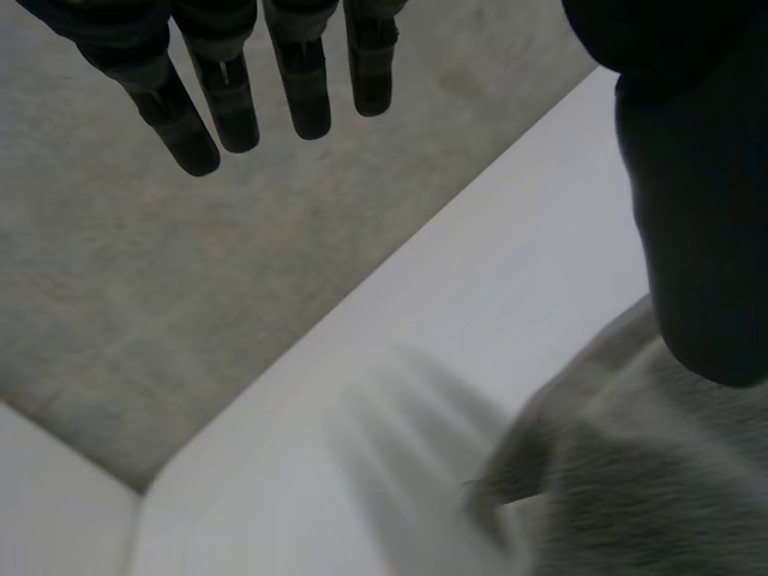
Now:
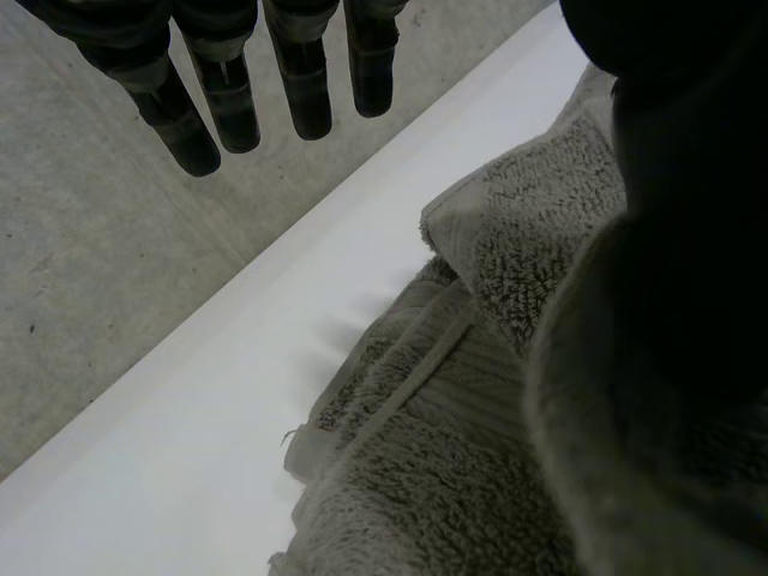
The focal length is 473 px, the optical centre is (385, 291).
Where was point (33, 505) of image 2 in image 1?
[378, 353]
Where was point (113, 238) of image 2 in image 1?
[381, 132]
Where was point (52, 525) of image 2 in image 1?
[440, 357]
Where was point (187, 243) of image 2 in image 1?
[440, 140]
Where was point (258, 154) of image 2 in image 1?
[505, 53]
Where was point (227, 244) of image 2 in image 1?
[472, 144]
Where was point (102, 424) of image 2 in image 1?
[406, 295]
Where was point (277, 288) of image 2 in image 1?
[584, 169]
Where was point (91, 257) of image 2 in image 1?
[363, 149]
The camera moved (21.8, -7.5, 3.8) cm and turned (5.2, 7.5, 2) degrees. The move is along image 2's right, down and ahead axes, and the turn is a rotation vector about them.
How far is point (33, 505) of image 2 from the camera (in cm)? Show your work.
Same point in image 1: (378, 353)
Lens distortion: small
With the camera's turn undone = (378, 353) rotated by (-5.2, -7.5, -2) degrees = (318, 400)
Disparity in x = 318 - 33 = 285 px
Pixels from centre = 318 - 385 = -67 px
Depth = (focal length · move right - pixels from centre · move ahead) / disparity = (473 · 21.8 - (-67) · 3.8) / 285 = (10311.4 - (-254.6)) / 285 = 10566 / 285 = 37.1 cm
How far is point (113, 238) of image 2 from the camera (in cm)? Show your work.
Same point in image 1: (381, 132)
Lens distortion: small
With the camera's turn undone = (381, 132) rotated by (-5.2, -7.5, -2) degrees = (315, 178)
Disparity in x = 315 - 113 = 202 px
Pixels from centre = 315 - 385 = -70 px
Depth = (focal length · move right - pixels from centre · move ahead) / disparity = (473 · 21.8 - (-70) · 3.8) / 202 = (10311.4 - (-266)) / 202 = 10577.4 / 202 = 52.4 cm
